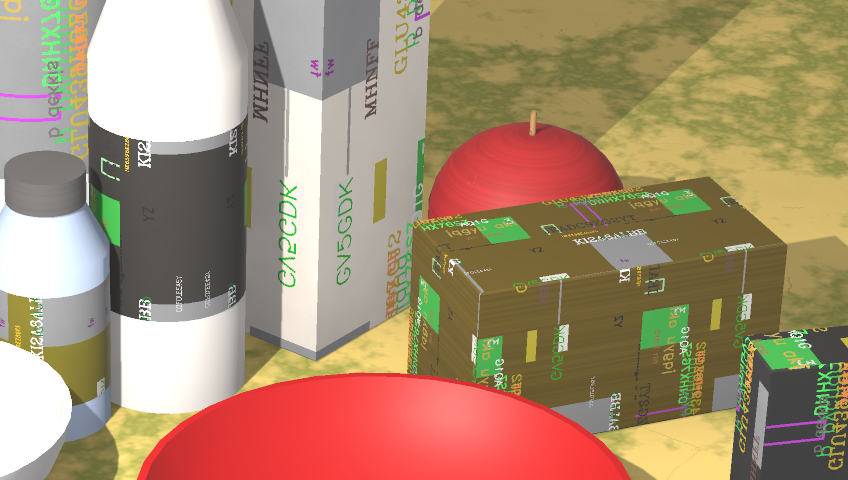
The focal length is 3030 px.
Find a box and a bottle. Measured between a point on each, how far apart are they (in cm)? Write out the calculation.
Box: pixel (598, 301), depth: about 113.5 cm
Bottle: pixel (57, 280), depth: about 111.1 cm
Offset across the image: about 20.0 cm
Depth offset = 113.5 - 111.1 = 2.4 cm
Straight-line distance = sqrt(offset across the image^2 + depth offset^2) = sqrt(20.0^2 + 2.4^2) = 20.1 cm
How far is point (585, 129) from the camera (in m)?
1.416
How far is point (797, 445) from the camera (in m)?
1.066
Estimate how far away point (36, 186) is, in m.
1.102
